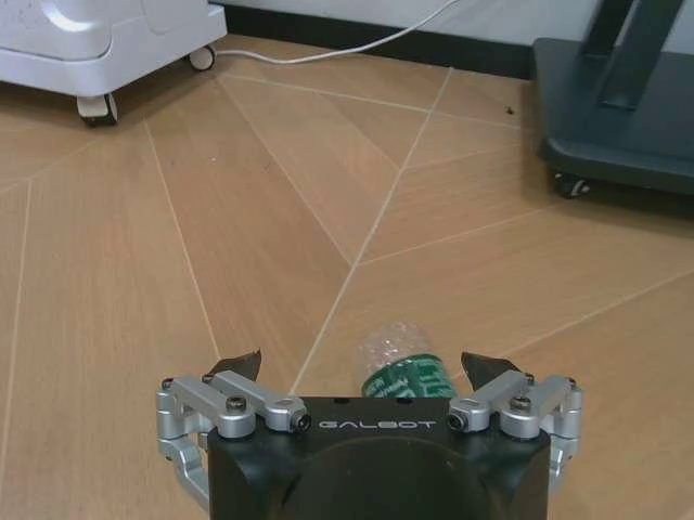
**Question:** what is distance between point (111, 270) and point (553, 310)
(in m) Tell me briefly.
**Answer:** A straight line from point (111, 270) to point (553, 310) would be 0.401 m long.

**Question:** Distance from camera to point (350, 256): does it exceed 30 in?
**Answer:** nope

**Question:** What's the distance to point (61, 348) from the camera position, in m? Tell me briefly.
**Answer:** The range from the camera to point (61, 348) is 0.327 m.

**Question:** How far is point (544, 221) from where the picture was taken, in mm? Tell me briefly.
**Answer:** In this image, the depth of point (544, 221) is roughly 472 mm.

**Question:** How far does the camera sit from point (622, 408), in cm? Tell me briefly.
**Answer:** Seen from the camera, point (622, 408) lies at a depth of 30.6 cm.

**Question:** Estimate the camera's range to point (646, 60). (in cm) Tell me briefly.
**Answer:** In camera coordinates, point (646, 60) has a depth of 46.4 cm.

